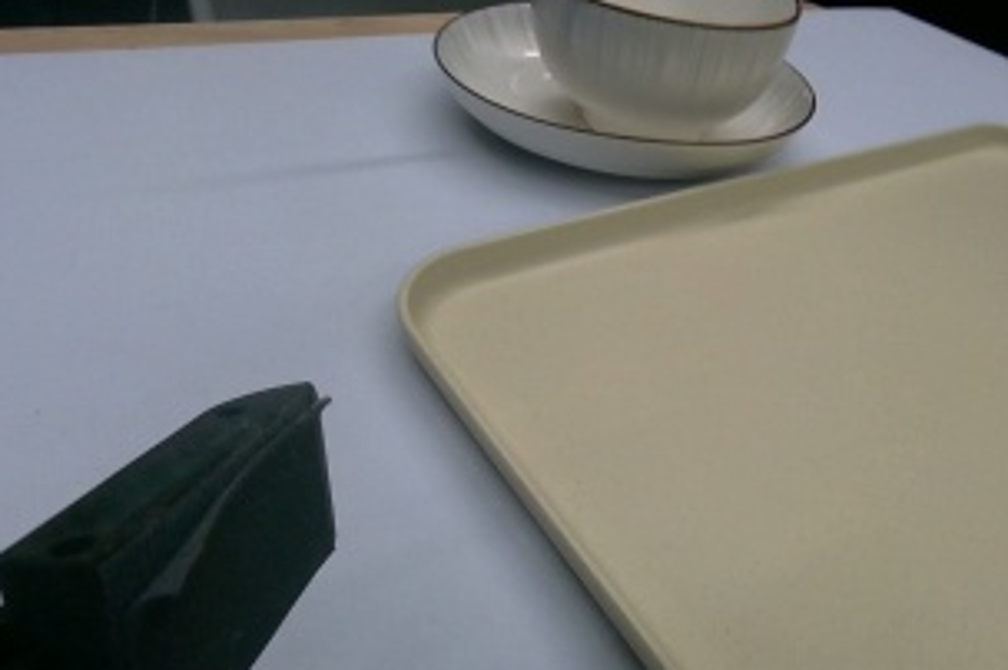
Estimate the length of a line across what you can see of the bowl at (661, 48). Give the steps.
Actual size ~ 10.0 cm
Edges: (542, 58), (784, 58)
Size in pixels = 784 - 542 = 242 px
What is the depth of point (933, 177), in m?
0.363
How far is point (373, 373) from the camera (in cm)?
20.9
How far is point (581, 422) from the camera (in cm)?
20.4
